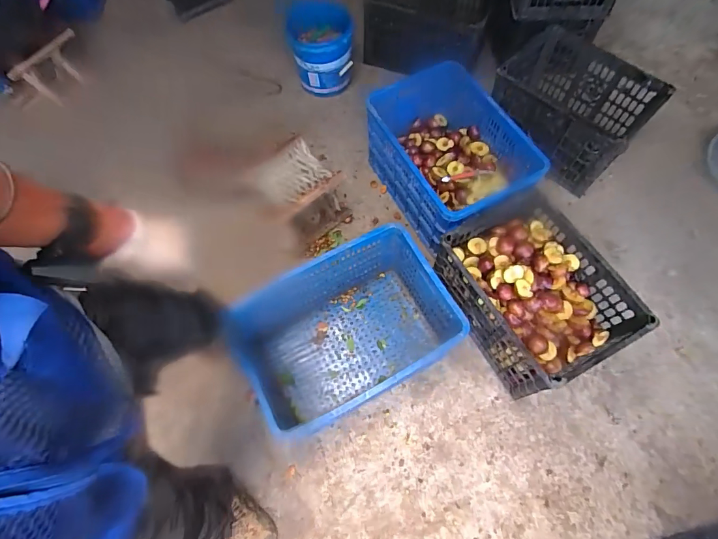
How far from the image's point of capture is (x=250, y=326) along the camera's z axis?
1233 mm

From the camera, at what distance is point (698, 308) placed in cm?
132.2

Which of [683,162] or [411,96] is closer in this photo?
[411,96]

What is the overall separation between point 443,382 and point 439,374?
2.4cm

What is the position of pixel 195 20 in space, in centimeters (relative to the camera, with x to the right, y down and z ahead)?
(-87.1, -132.8, 211.7)

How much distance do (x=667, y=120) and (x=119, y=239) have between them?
2292 millimetres

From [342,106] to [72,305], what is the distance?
1.732 meters

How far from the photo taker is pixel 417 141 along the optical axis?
5.071ft

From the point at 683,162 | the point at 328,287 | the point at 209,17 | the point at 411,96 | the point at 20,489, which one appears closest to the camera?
the point at 20,489

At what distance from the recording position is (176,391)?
118.1 centimetres

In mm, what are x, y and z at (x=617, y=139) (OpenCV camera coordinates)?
(1032, -516, 1584)

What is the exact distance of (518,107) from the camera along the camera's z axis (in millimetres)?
1895

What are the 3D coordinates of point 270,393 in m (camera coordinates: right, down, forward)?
(-0.274, 0.384, 1.233)

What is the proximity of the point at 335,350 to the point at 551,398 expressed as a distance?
0.701 meters

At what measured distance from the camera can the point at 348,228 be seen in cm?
153.5

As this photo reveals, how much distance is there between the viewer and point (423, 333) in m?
1.343

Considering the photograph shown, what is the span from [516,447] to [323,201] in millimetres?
1068

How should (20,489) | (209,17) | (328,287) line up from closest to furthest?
(20,489)
(328,287)
(209,17)

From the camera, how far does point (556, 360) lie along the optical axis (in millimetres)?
1196

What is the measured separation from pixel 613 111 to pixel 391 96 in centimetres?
90.9

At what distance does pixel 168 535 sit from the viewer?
59.0cm

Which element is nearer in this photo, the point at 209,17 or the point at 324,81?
the point at 324,81

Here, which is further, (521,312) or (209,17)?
(209,17)
